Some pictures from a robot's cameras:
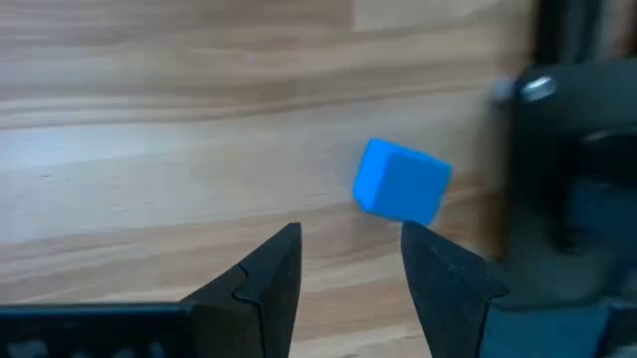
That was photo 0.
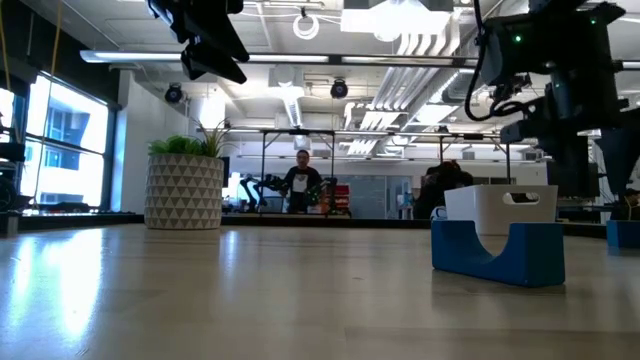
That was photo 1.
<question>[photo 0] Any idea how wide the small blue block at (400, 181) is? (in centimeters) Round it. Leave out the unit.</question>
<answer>4</answer>
